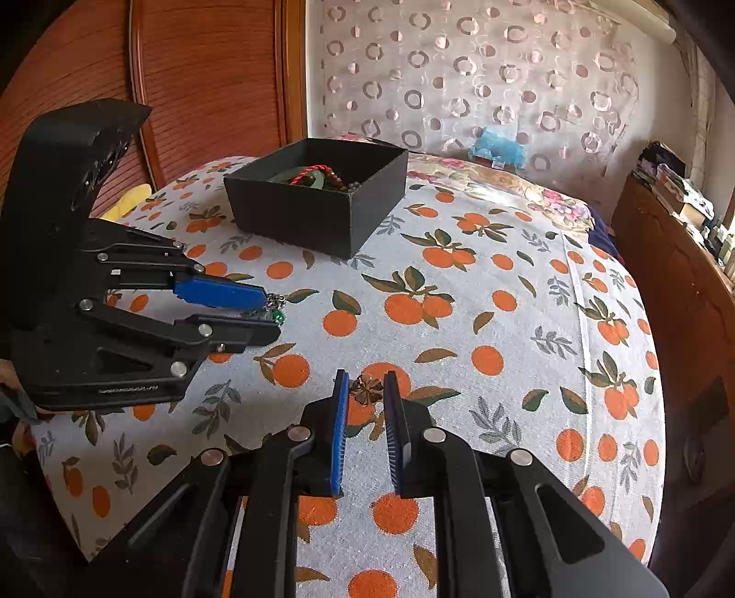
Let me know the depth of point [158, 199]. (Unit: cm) 32.7
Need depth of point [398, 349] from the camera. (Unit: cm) 16.4
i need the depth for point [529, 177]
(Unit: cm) 157.2
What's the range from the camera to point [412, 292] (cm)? 19.4
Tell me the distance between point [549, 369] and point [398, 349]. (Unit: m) 0.101
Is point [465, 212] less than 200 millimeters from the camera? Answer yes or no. No.
